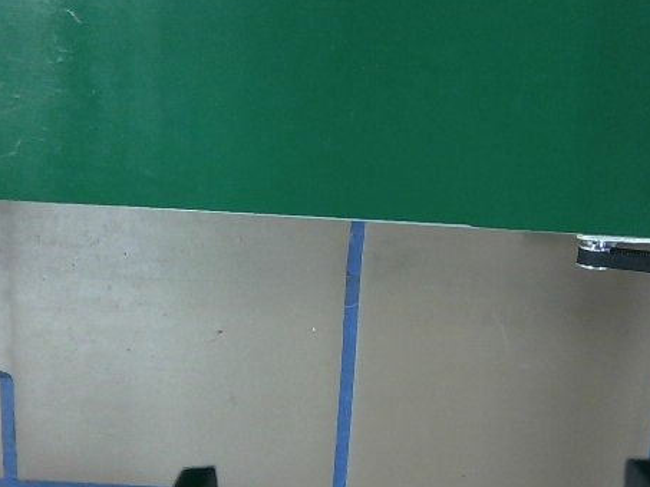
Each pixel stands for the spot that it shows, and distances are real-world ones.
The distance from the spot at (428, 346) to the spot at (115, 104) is 0.266 m.
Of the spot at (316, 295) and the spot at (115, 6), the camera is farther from the spot at (316, 295).
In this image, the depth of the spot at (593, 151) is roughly 0.377 m.
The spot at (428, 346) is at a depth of 0.483 m.
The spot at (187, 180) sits 0.393 m from the camera.
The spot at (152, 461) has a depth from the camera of 0.511 m.
